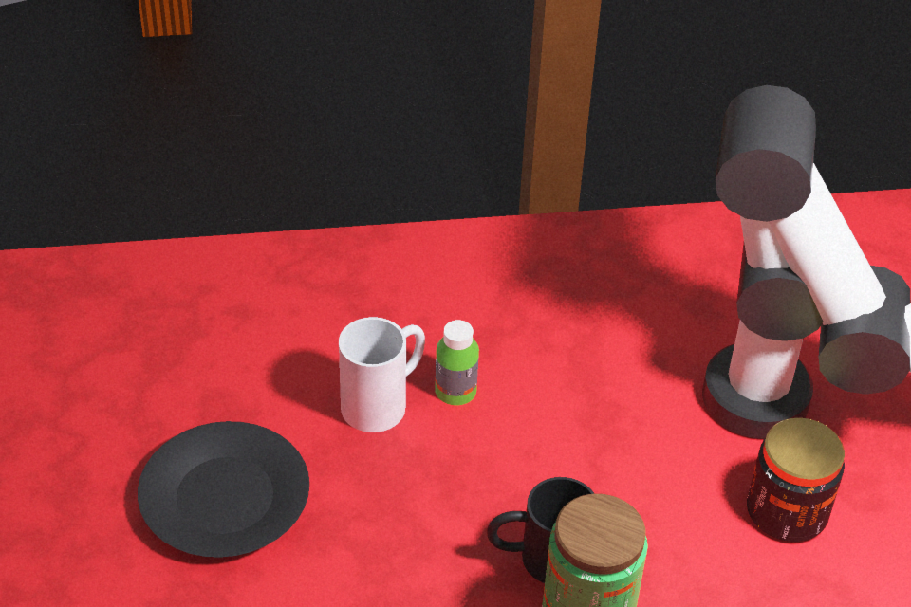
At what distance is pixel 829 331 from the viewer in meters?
1.620

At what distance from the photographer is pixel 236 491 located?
5.552 ft

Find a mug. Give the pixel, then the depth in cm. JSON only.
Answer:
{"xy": [376, 384], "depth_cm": 170.3}

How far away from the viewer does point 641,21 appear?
12.472ft

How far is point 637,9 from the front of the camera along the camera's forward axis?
3.834m

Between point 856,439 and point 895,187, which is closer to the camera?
point 856,439

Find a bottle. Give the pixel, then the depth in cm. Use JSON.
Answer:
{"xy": [456, 364], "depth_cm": 173.9}

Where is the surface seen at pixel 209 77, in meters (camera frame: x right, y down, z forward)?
(-0.529, -0.486, 3.617)

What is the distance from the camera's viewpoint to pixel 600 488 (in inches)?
67.44

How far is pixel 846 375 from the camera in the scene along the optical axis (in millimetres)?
1636

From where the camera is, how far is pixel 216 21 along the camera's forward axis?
3.756 meters

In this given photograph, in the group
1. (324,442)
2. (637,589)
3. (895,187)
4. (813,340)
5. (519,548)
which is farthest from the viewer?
(895,187)

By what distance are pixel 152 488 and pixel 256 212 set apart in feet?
5.535

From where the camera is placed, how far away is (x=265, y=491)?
1.693 metres

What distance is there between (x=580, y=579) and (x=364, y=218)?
75.15 inches

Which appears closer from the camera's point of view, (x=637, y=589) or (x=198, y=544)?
(x=637, y=589)

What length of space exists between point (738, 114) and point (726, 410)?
1.138 feet

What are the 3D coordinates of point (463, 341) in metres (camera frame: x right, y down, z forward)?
(0.008, 0.039, 1.726)

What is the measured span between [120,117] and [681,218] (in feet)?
5.982
